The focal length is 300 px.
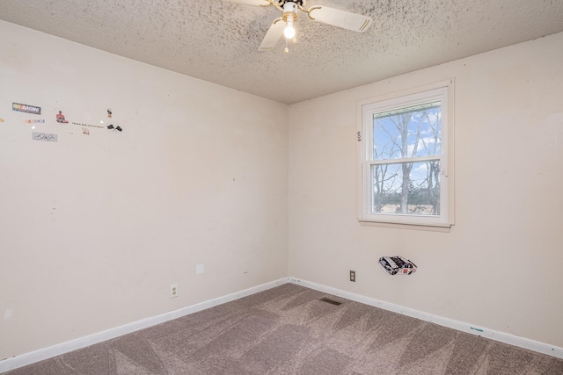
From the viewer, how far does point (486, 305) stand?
2566mm

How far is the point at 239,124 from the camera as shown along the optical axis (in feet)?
11.7

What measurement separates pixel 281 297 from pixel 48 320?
218 cm

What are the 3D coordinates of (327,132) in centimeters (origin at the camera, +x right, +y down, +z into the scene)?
(57, -68, 370)

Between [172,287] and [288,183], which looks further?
[288,183]

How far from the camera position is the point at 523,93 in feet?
7.92

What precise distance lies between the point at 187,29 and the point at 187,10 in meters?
0.25

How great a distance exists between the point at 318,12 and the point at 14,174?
234 cm

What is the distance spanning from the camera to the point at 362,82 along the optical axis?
3.30m

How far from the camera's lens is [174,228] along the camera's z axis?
2979 mm

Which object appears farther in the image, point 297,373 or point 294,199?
point 294,199

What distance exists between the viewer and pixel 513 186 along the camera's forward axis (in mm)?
2451

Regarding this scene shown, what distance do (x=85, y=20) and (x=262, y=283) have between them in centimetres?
313

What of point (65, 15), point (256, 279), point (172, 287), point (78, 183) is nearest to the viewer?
point (65, 15)

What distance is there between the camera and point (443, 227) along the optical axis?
9.12ft

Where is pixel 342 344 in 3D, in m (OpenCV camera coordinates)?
(0.50, 1.28, 2.44)

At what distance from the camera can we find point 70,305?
7.73ft

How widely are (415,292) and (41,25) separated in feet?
12.6

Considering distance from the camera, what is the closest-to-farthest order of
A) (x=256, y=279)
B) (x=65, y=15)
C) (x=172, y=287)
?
(x=65, y=15) < (x=172, y=287) < (x=256, y=279)

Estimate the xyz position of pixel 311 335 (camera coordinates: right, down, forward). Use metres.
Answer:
(0.26, 1.28, 2.60)

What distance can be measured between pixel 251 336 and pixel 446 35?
2.90m

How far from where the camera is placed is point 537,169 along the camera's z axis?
7.72 ft

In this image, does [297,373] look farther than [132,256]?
No
